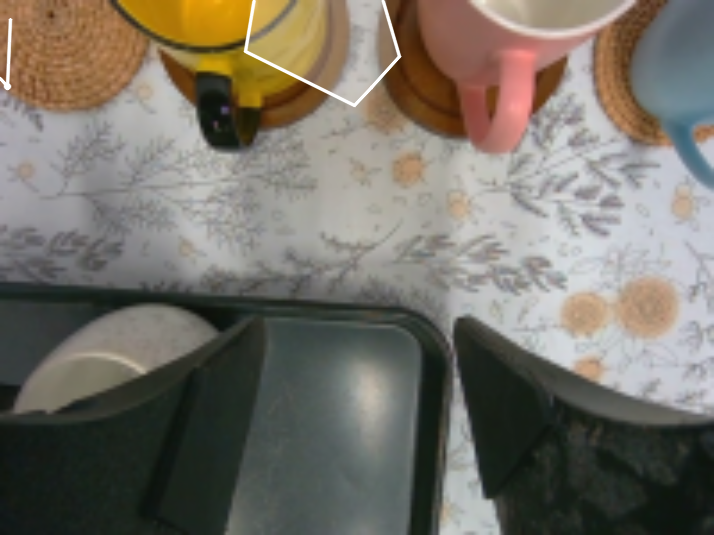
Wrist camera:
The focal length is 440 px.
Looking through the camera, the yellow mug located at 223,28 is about 9 inches away.
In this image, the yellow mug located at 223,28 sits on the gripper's left.
